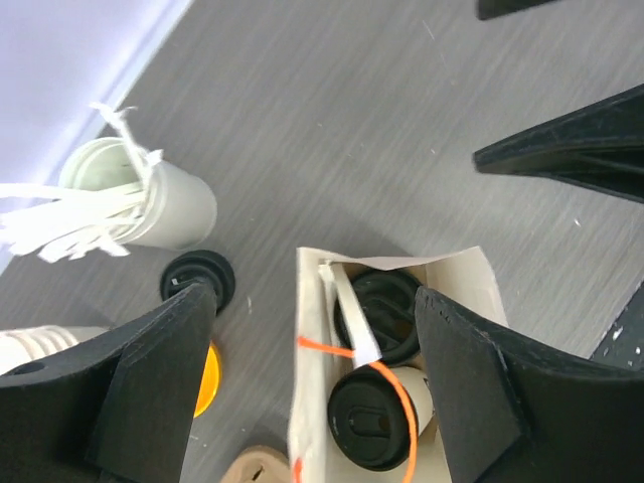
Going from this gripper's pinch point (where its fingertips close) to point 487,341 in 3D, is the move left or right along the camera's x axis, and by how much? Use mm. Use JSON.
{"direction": "right", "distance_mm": 40}

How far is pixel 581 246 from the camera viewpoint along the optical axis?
0.47m

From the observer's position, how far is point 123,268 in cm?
54.4

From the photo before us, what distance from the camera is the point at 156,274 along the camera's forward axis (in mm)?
537

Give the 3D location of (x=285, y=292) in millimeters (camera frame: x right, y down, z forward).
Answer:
(-49, 63, 514)

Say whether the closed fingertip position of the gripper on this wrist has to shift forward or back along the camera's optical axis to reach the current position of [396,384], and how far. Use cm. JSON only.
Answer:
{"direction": "forward", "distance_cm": 9.9}

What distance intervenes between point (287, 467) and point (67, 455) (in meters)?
0.43

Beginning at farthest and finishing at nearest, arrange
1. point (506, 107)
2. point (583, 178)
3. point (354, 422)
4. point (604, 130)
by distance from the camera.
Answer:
point (506, 107), point (354, 422), point (583, 178), point (604, 130)

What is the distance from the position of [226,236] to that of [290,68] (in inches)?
9.69

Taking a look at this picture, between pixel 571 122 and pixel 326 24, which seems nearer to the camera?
pixel 571 122

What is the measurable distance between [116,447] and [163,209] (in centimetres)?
35.9

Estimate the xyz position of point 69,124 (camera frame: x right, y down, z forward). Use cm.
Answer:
(-37.0, -17.5, 57.2)

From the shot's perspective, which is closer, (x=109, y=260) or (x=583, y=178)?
(x=583, y=178)

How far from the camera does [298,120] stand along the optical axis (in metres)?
0.53

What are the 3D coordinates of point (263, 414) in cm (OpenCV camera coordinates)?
(-7.7, 21.8, 50.3)

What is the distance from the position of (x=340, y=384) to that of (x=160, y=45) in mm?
529

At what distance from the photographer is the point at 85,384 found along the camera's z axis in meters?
0.07

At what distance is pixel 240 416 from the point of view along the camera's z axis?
0.51 m

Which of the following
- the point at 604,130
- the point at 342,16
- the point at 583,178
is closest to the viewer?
the point at 604,130

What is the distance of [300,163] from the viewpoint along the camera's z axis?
1.730 ft

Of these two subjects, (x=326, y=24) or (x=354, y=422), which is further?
(x=326, y=24)

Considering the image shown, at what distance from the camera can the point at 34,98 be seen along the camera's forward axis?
50.6 cm

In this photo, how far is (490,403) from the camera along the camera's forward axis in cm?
8.5

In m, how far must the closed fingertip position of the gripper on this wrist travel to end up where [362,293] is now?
0.20

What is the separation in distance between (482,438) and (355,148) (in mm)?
463

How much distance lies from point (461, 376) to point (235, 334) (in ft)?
1.47

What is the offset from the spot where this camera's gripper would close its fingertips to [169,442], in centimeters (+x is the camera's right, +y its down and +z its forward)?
(-3.7, 3.5, -4.5)
